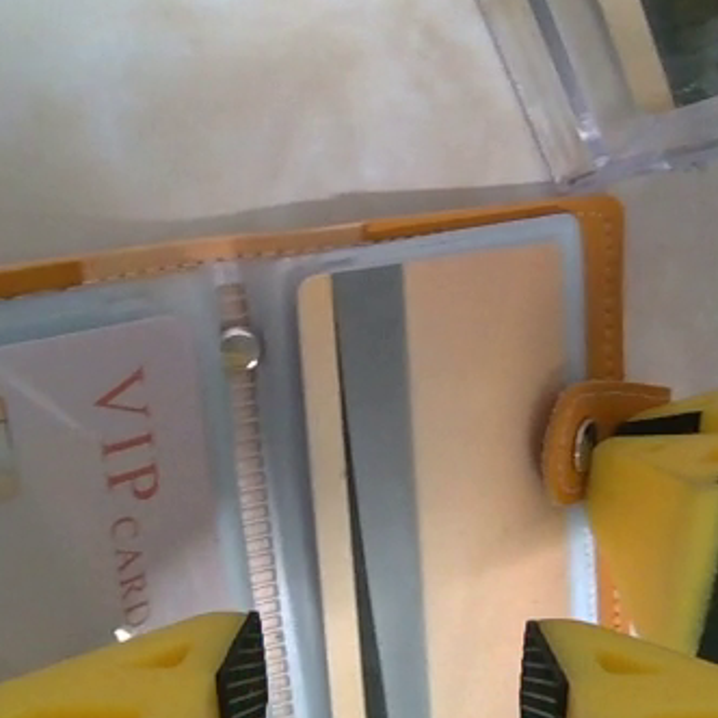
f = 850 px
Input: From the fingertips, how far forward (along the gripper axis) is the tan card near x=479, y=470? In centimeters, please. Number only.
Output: 5
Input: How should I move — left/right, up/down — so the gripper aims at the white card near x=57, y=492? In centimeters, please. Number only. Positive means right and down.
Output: -4, -1
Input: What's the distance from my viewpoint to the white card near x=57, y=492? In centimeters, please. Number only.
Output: 11
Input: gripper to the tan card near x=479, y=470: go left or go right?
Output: right
